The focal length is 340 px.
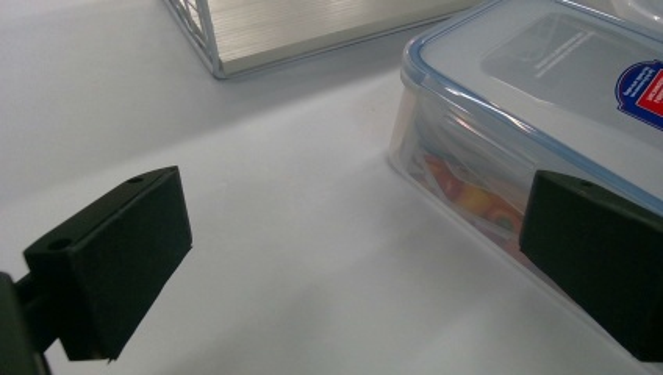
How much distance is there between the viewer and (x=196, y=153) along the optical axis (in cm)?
18.6

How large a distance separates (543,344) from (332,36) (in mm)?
226

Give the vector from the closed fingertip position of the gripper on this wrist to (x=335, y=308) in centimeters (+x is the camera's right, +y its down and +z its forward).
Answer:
(-0.8, 4.4, 2.8)

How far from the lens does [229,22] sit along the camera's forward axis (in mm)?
247

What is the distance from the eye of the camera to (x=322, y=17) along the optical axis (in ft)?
0.857

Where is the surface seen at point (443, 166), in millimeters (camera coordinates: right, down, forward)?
(56, -10, 168)

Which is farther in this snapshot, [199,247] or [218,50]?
[218,50]

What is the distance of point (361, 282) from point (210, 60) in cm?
17.4

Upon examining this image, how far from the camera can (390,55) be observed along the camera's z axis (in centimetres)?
26.1

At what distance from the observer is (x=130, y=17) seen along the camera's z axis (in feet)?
0.866

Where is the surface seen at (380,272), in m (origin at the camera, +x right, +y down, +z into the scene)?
(0.023, 0.039, 0.152)

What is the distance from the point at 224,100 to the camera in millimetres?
214

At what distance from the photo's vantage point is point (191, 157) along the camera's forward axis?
0.603 feet

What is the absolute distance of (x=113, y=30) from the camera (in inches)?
9.92

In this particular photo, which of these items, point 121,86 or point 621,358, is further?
point 121,86

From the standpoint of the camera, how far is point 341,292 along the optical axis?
0.475 ft

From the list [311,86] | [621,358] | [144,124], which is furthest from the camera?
[311,86]

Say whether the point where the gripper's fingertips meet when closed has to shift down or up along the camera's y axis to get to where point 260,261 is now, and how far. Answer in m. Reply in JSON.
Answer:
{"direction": "down", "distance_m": 0.027}

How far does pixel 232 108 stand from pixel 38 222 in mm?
113

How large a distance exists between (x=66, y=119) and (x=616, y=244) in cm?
25.0

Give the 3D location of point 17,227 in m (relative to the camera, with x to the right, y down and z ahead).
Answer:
(-0.141, 0.018, 0.151)

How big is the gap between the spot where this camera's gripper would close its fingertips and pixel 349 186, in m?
0.069

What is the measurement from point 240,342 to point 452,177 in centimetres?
12.2

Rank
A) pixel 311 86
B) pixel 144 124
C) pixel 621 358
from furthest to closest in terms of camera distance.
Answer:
pixel 311 86
pixel 144 124
pixel 621 358

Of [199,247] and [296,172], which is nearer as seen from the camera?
[199,247]

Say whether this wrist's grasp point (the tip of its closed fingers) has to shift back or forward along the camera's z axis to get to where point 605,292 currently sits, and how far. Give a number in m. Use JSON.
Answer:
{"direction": "back", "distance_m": 0.042}

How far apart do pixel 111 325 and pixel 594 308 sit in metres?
0.099
